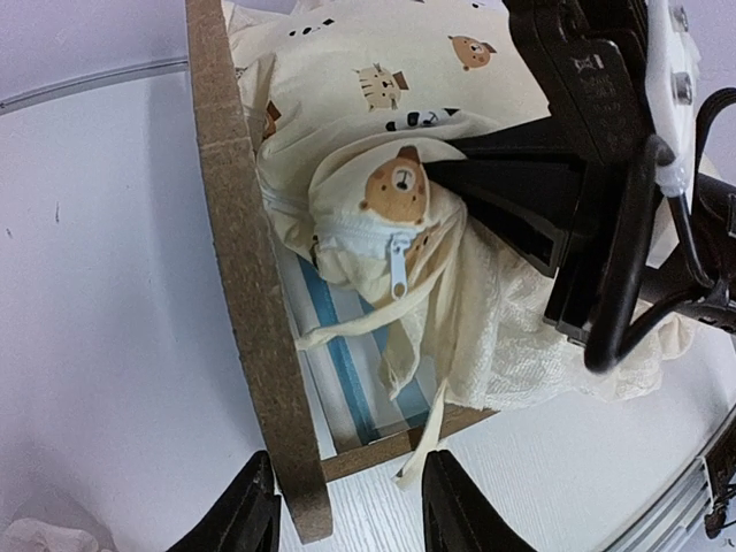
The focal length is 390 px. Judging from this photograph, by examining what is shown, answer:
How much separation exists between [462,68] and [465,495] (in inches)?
9.04

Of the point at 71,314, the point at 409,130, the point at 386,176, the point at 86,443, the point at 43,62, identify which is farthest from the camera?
the point at 43,62

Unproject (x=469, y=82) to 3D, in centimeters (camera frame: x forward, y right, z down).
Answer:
(21.3, 6.8, -11.4)

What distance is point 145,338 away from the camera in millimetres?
299

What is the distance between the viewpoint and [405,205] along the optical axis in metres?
0.14

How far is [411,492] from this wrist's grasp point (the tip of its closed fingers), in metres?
0.25

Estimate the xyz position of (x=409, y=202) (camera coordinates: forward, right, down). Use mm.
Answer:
(140, 19, -24)

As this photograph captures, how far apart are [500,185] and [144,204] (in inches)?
13.40

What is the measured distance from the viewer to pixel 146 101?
0.40 m

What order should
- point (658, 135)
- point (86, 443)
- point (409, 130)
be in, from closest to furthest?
point (658, 135)
point (409, 130)
point (86, 443)

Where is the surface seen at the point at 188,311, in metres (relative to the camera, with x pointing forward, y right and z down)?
(0.318, -0.147, 0.036)

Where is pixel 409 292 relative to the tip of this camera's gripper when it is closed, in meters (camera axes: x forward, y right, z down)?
(0.064, 0.022, -0.044)

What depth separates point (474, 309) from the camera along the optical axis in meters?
0.17

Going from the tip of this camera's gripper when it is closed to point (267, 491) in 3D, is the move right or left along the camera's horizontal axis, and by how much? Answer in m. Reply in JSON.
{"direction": "left", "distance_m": 0.022}

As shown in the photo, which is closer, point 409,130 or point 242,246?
point 242,246

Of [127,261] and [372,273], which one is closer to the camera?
[372,273]

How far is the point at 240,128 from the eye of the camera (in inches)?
3.36

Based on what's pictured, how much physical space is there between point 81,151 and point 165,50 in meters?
0.19

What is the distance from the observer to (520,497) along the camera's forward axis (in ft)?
1.02

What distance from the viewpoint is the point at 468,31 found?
23.4 cm

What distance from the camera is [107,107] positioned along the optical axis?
38.3cm

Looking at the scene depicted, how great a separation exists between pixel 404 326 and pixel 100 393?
0.27 metres

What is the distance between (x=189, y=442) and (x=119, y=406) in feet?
0.22

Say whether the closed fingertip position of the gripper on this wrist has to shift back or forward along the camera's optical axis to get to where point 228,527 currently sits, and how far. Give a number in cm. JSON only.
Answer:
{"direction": "back", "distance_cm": 3.3}

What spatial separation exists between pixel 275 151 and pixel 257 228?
0.13 meters

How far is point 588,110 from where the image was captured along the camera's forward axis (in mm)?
68

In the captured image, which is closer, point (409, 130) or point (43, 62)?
point (409, 130)
